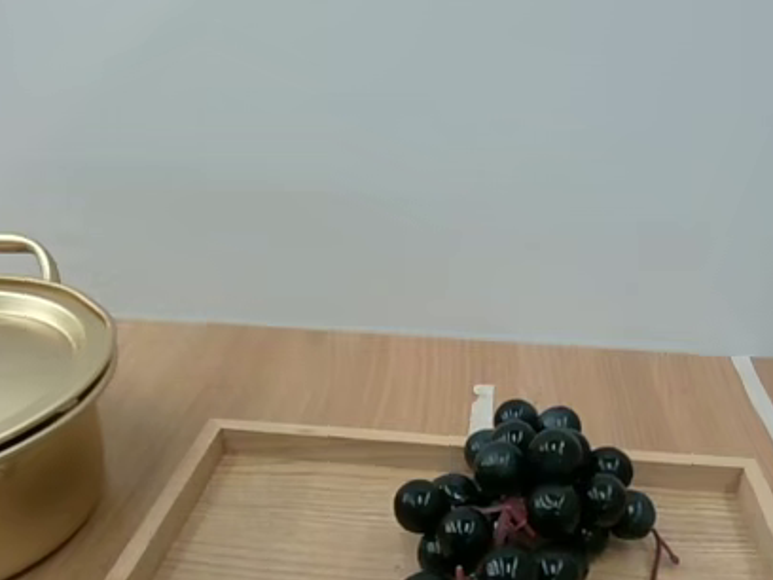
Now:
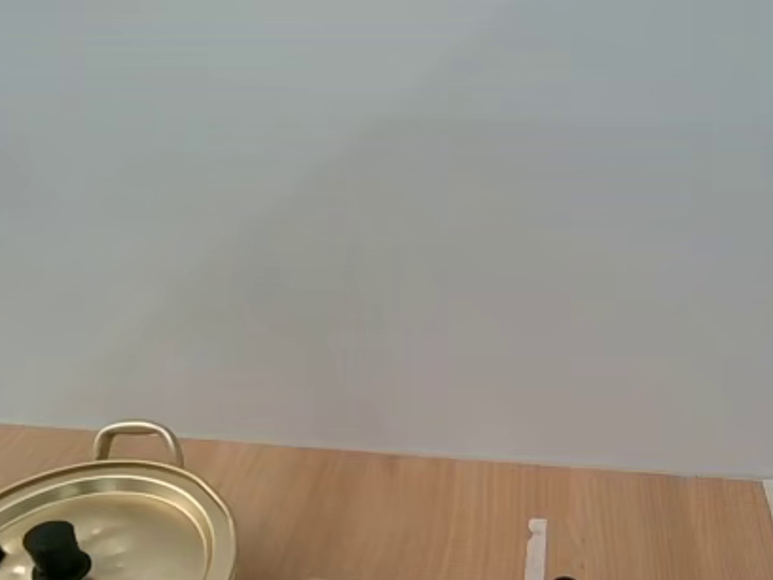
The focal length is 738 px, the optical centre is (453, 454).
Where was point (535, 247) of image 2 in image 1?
[479, 53]
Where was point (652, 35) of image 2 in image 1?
out of view
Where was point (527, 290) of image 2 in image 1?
[471, 111]
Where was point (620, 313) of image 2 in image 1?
[574, 140]
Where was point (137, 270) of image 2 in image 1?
[18, 87]
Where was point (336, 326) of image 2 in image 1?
[253, 162]
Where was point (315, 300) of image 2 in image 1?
[229, 127]
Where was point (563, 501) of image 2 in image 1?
[512, 370]
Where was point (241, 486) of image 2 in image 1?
[141, 356]
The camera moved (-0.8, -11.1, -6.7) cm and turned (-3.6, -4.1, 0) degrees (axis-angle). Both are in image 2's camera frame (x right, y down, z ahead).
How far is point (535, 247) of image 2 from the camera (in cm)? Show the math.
In image 1: (479, 53)
Lens distortion: small
Without the rotation = (479, 53) rotated by (3.6, 4.1, 0) degrees = (534, -12)
Parallax in y = -12 - 247 = -259 px
Pixels from centre = -12 - 454 = -466 px
Depth = (focal length · move down - pixels from centre · move ahead) / parallax = (738 · (-11.1) - (-466) · (-6.7)) / (-259) = (-8191.8 - 3122.2) / (-259) = -11314 / (-259) = 43.7 cm
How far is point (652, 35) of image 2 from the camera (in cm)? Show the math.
In image 1: out of view, so can't triangulate
Estimated depth ≈ 35.7 cm
